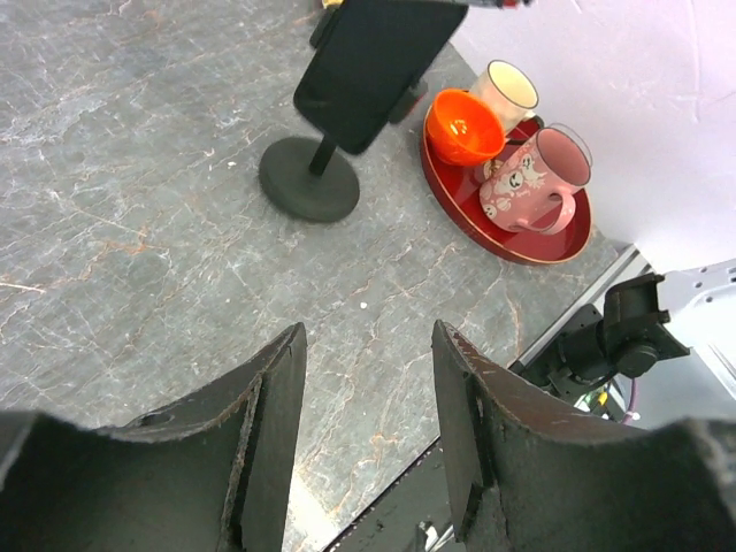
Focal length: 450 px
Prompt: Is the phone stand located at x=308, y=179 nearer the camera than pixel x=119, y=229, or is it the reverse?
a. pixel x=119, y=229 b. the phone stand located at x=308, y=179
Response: a.

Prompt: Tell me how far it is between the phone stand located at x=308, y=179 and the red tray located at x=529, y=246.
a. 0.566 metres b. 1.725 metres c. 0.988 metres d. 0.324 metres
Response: d.

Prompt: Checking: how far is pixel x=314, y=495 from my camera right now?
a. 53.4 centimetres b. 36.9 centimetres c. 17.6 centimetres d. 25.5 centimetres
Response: b.

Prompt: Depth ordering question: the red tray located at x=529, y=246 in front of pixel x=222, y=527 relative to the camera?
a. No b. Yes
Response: a.

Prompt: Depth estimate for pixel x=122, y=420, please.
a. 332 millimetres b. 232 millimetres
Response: a.

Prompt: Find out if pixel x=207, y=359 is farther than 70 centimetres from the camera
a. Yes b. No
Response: b.

